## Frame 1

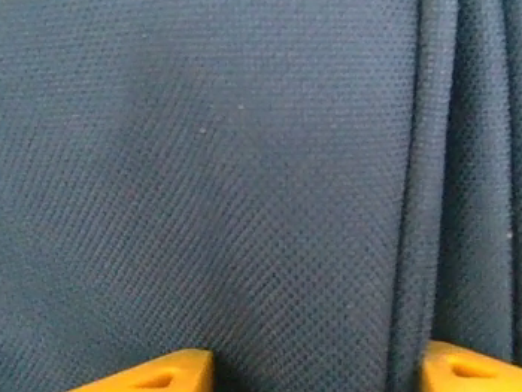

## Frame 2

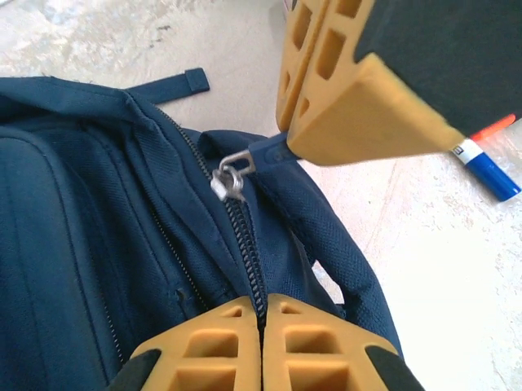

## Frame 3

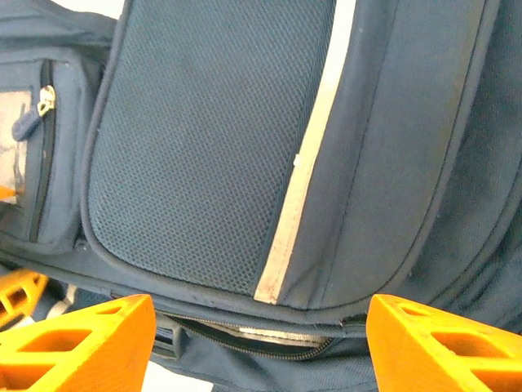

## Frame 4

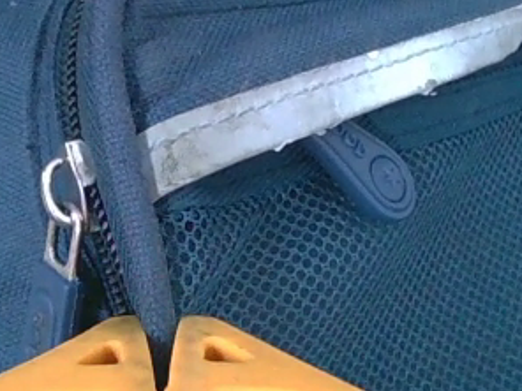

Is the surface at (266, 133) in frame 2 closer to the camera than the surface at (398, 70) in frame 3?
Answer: No
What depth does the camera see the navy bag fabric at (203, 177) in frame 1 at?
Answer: Around 7.9cm
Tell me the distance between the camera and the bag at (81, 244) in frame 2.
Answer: Around 11.6cm
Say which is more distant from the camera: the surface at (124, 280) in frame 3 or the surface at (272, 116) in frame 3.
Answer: The surface at (124, 280) in frame 3
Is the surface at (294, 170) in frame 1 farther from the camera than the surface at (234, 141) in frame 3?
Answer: No
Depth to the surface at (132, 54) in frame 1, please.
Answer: Around 7.6cm
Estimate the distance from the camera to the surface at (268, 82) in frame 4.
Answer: Around 12.3cm
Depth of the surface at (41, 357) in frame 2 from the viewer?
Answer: Around 11.1cm
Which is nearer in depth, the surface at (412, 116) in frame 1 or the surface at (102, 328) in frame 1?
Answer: The surface at (412, 116) in frame 1
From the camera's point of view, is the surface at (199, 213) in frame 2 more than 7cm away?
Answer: Yes
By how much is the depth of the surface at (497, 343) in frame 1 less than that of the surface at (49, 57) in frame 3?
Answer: 11.8cm
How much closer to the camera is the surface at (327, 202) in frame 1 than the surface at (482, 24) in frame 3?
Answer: 5.4cm
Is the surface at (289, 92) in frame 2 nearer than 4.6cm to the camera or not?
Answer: No
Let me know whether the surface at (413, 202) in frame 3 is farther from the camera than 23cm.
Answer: No
